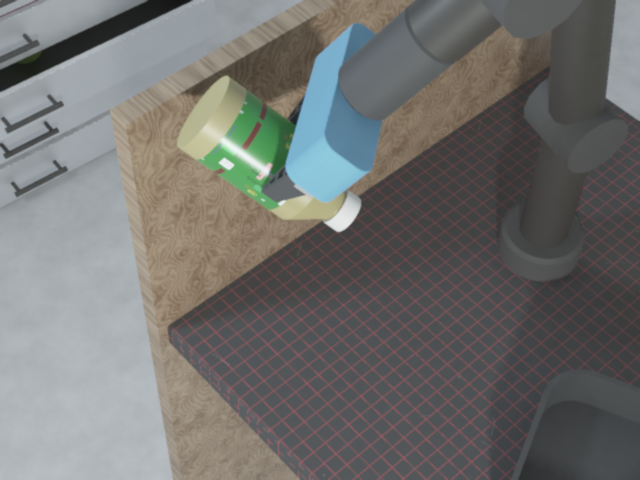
the bottle seen at 253,151 observed depth - 30.9 inches.
the spot at pixel 37,65/the spot at pixel 158,331 closer to camera - The spot at pixel 158,331.
measured depth of the spot at pixel 513,199 - 45.8 inches.
lens-to-spot at pixel 541,464 distance - 38.4 inches.
direct distance the bottle seen at 253,151–the spot at pixel 513,199 - 17.8 inches.
measured depth of the spot at pixel 366,372 - 40.6 inches.
estimated 3D distance, the spot at pixel 37,65 to the spot at pixel 541,464 - 57.7 inches.
depth of the spot at pixel 587,182 - 46.5 inches.
